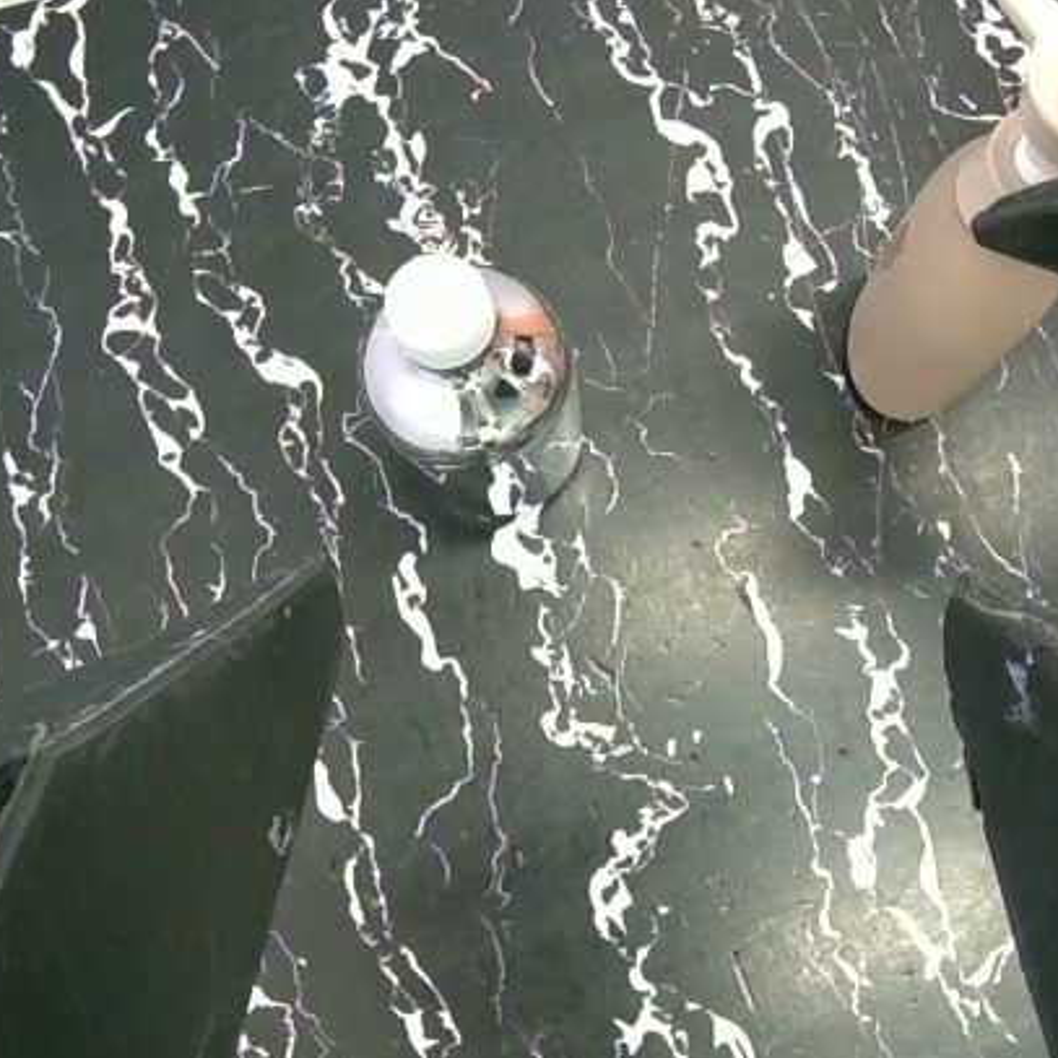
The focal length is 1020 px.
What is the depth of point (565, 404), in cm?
37.3
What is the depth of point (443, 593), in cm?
44.6
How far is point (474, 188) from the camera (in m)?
0.492
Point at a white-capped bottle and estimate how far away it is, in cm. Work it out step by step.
Location: (469, 367)
Endpoints: (402, 454), (549, 307)
Apparent size = √((549 − 402)² + (454 − 307)²) = 208 px
Physical size ≈ 7.2 cm
Depth = focal length × physical size / apparent size = 1020 × 7.2 / 208 = 35.3 cm
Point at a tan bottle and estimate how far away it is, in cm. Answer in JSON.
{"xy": [947, 302], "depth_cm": 36.1}
